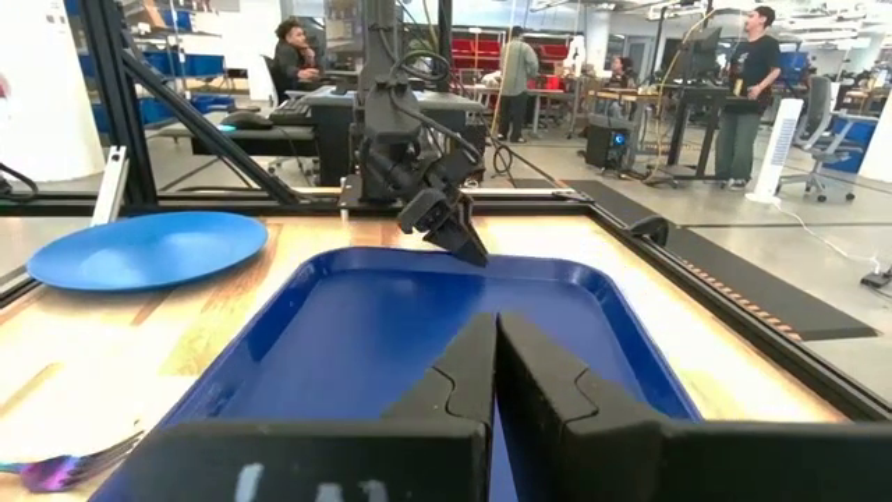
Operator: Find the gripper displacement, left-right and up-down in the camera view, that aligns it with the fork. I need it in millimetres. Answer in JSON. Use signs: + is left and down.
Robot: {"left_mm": 247, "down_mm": 164}
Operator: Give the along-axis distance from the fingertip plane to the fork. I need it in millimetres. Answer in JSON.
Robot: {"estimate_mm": 113}
